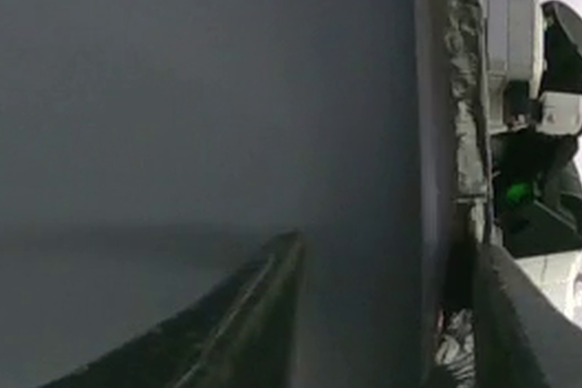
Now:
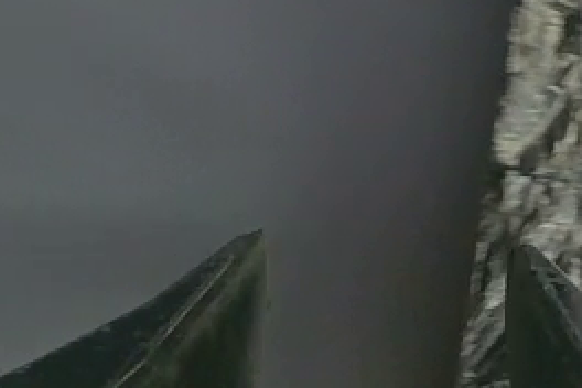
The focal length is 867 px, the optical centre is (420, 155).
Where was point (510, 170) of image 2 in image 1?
moved
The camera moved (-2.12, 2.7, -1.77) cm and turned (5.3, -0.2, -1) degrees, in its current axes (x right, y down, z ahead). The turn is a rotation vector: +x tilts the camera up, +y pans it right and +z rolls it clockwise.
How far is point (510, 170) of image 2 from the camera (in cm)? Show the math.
In image 1: it moved, so can't triangulate
Depth ≈ 17.6 cm
